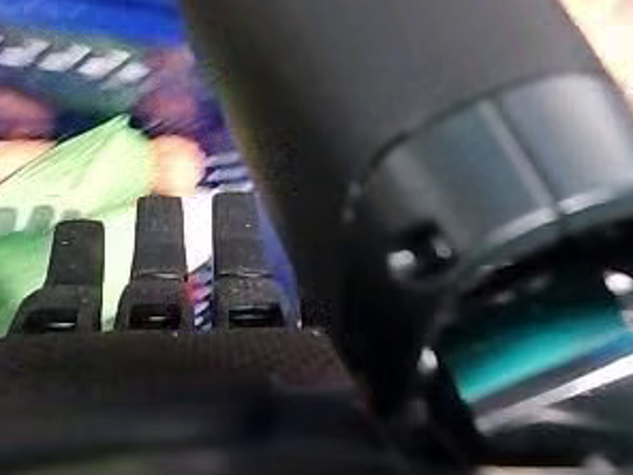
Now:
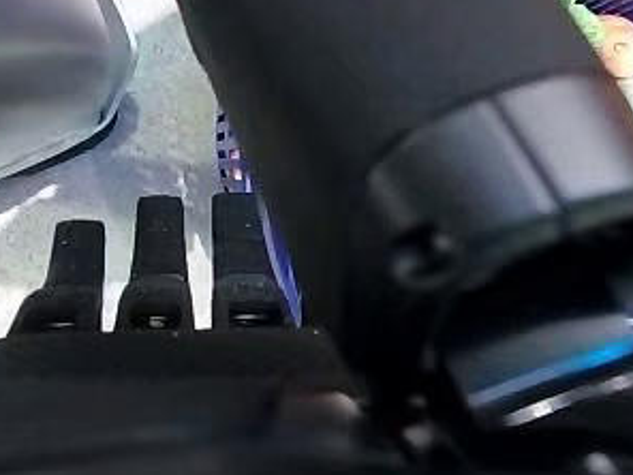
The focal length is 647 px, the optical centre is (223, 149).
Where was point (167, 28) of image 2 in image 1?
out of view
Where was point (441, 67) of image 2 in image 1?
on the gripper
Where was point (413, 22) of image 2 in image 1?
on the gripper
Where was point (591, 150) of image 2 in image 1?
on the gripper
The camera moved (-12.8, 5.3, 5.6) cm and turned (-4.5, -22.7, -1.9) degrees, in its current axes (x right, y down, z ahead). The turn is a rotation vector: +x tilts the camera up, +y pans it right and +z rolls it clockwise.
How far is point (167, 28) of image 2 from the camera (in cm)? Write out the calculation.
Match in image 1: out of view, so can't triangulate
Depth by eye ~ 58.1 cm
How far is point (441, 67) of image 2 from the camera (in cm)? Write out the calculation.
Match in image 1: it moves with the camera, so can't triangulate
Depth by eye ~ 5.6 cm
